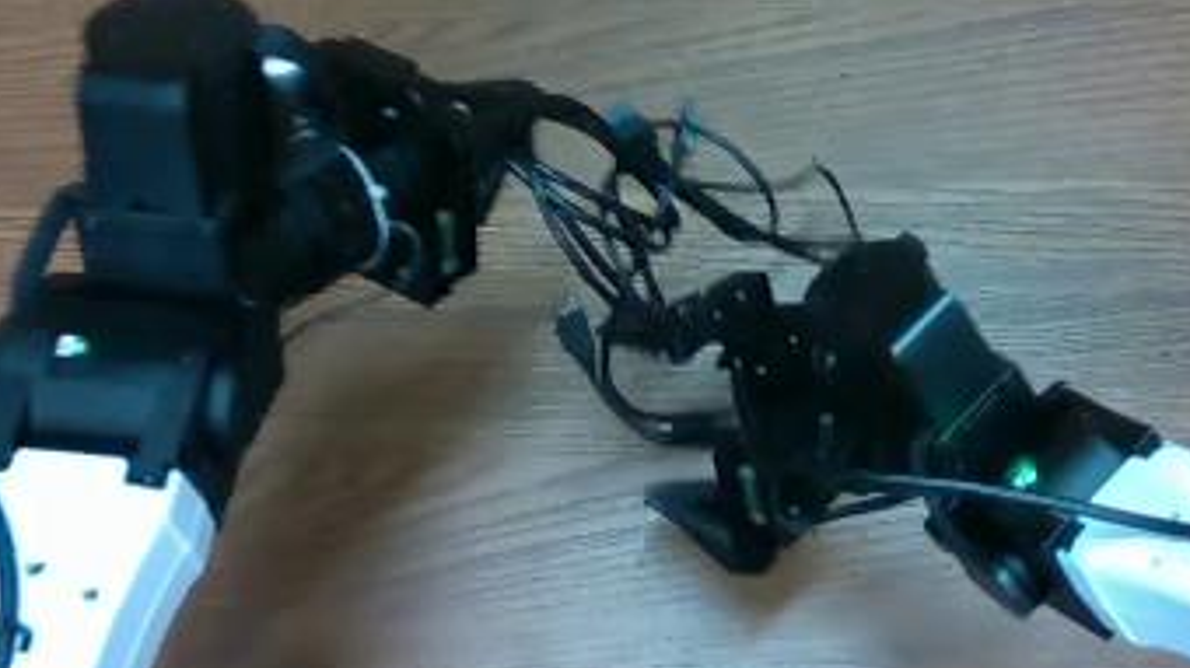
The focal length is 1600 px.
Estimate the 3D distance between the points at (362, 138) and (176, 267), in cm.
10.6
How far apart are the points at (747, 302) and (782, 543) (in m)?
0.11
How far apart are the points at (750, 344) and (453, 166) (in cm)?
16.7
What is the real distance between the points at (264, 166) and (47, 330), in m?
0.09
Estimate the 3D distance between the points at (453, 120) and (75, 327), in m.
0.18
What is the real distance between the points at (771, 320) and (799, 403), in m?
0.05
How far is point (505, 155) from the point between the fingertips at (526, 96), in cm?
4.9
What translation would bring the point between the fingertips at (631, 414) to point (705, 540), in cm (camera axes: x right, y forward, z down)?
3.7, -3.1, 5.8
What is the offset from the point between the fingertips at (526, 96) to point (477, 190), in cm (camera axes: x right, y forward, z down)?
-1.3, -6.4, 4.4
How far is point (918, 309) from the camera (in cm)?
62.6
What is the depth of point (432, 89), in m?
0.61
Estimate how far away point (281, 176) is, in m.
0.59
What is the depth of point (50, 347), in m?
0.50
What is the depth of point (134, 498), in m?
0.47
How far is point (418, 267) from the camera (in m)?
0.65
